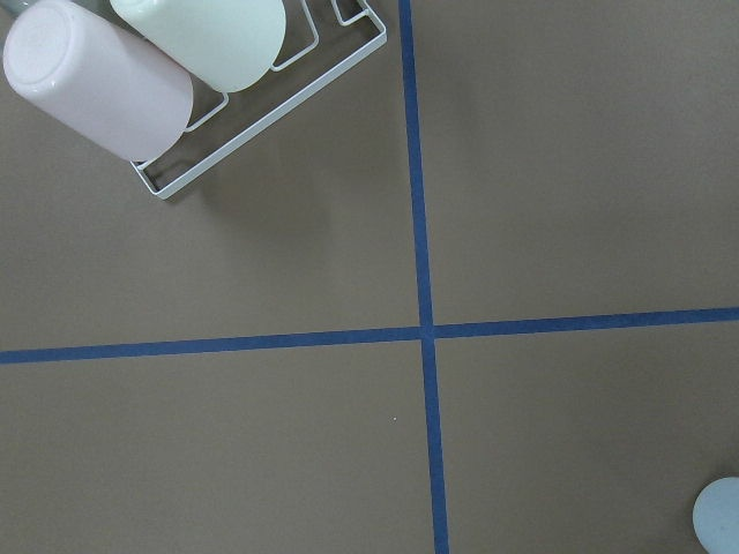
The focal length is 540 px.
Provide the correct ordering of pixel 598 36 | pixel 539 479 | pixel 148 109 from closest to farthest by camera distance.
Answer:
pixel 148 109 → pixel 539 479 → pixel 598 36

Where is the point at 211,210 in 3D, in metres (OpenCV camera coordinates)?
(-0.127, -0.056, 0.432)

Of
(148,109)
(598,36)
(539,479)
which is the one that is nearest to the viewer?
(148,109)

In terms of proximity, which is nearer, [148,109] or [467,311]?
[148,109]

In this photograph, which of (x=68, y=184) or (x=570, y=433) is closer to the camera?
(x=570, y=433)

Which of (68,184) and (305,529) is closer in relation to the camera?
(305,529)

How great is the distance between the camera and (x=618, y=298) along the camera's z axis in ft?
1.297

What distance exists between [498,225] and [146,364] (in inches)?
11.59

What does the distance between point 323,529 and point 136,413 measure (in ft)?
0.555

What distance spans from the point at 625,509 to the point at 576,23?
0.368 metres

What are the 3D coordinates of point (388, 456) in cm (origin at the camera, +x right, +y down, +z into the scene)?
(1.4, 13.1, 39.7)

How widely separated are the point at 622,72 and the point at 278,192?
284 millimetres

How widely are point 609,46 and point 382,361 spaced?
11.89 inches

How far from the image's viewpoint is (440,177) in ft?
1.372

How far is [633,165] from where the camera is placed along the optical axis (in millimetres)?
406

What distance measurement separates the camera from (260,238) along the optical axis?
16.77 inches

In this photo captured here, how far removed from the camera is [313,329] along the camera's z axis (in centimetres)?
41.4

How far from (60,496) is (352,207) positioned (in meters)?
0.321

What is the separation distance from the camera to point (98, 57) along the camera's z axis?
29.1 centimetres

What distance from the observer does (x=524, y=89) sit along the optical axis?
421 millimetres

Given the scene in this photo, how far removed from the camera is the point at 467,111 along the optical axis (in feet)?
1.386

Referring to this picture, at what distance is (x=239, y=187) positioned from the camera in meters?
0.432

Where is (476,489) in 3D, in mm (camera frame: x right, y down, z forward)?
(77, 152, 389)
